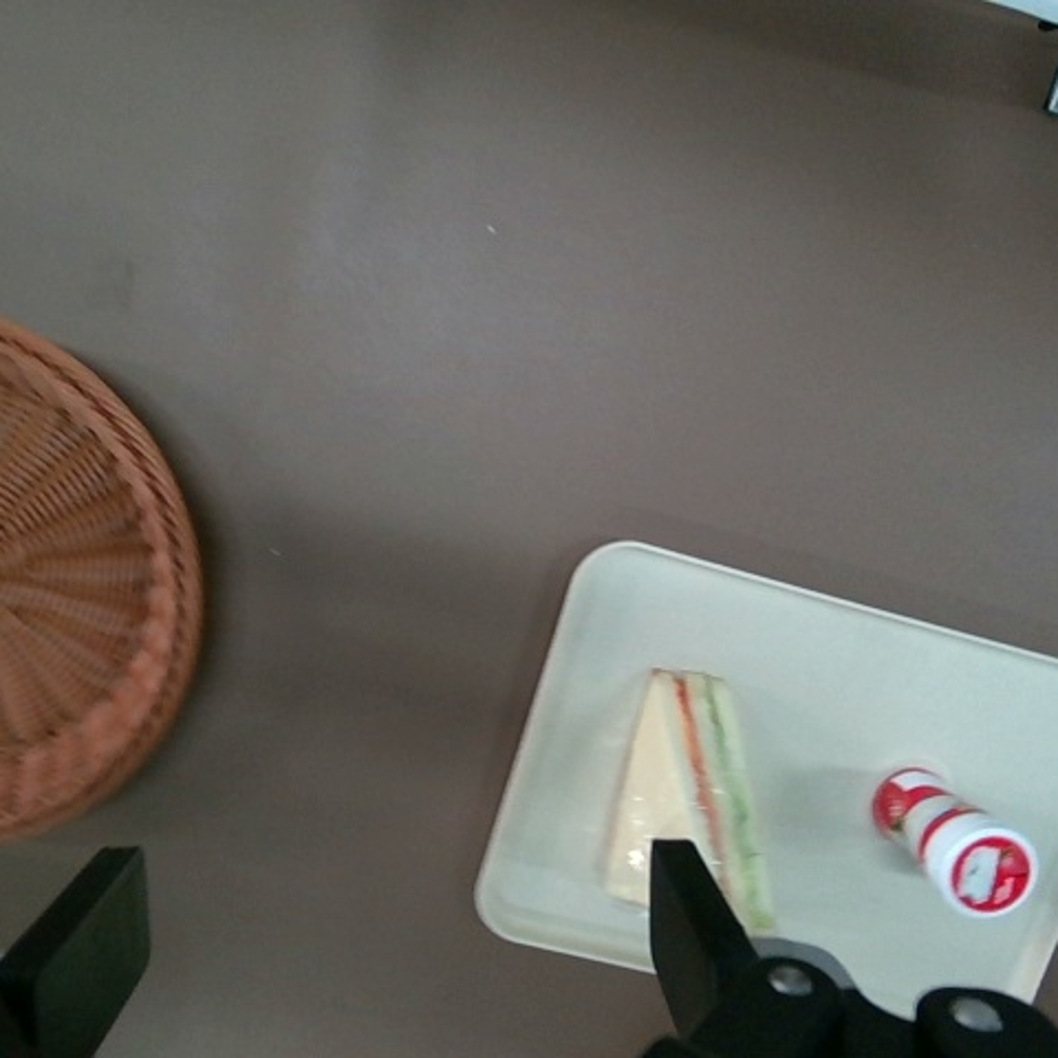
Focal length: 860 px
The span of the red lid @ 955,838 from edge to edge is 4.5 cm.
The beige tray @ 847,684 appears at a camera distance of 52.7 cm.
Between the red lid @ 955,838 and the sandwich @ 686,772, the greater distance from the camera belongs to the sandwich.
